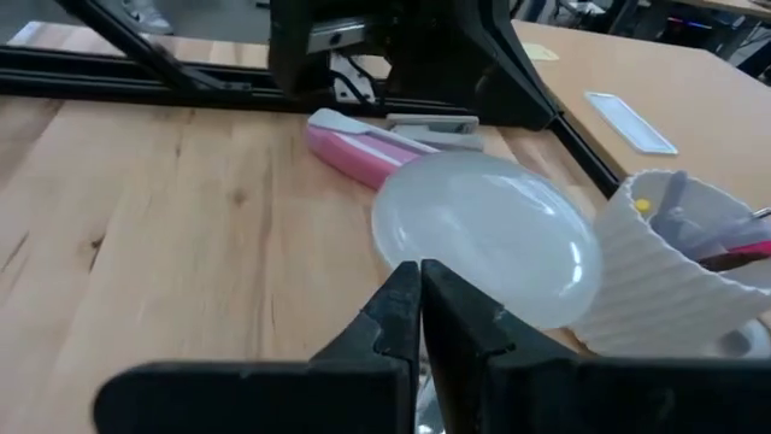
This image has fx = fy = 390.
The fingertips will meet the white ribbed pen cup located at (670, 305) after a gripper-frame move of 177 millimetres right, 90 millimetres down and 123 millimetres forward.
